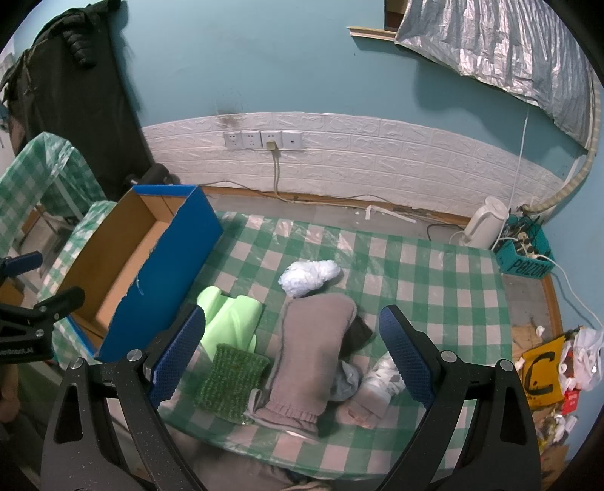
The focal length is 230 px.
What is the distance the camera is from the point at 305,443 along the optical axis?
0.692 feet

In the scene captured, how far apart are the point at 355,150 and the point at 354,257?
56.8 cm

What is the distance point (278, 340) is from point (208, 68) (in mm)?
907

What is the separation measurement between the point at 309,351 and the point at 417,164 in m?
0.811

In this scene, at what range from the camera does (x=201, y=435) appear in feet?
0.701

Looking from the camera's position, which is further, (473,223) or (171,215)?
(473,223)

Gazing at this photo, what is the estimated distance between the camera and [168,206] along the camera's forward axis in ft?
1.405

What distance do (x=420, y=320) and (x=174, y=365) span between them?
0.361 meters

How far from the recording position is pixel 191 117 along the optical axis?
0.830 m

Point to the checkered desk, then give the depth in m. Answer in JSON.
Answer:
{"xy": [434, 272], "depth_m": 0.362}

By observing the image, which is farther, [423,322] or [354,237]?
[354,237]

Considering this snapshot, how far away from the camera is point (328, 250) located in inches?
15.91

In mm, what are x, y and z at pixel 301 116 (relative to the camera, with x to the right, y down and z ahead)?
(32, -459, 751)

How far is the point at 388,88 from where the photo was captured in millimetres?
582

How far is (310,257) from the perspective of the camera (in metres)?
0.403

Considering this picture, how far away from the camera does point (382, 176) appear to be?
855 millimetres

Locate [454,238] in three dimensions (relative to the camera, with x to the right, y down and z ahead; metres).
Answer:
(0.713, -0.026, 0.844)

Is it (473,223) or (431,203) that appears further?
(431,203)
